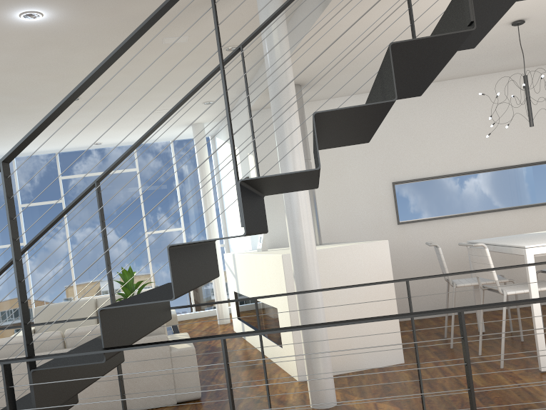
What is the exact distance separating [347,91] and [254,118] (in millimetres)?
937

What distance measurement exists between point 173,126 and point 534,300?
6164 mm

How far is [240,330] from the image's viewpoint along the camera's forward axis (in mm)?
6361

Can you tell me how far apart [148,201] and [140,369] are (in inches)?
186

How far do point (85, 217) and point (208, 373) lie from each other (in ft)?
13.6

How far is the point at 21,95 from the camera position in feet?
17.1

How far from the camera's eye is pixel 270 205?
6.18 metres

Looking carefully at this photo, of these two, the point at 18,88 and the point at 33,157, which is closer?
the point at 18,88

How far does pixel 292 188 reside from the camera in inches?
101

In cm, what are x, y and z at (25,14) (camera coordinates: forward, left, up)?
(357, 140, 107)

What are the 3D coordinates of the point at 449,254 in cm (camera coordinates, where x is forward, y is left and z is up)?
(605, -166, -47)

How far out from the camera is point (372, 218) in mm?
6110

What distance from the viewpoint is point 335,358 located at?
4196mm

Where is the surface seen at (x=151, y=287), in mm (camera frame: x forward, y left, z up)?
(8313, 1616, -1097)

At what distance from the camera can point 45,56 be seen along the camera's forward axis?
4.33m

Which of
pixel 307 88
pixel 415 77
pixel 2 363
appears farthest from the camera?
pixel 307 88

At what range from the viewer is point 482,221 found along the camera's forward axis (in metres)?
6.04

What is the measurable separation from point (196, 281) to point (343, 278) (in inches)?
83.4

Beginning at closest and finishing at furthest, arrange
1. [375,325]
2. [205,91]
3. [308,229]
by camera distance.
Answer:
[308,229] → [375,325] → [205,91]

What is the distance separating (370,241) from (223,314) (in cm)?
343

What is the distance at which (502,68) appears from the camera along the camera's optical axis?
19.5 feet

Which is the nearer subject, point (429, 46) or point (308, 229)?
point (429, 46)
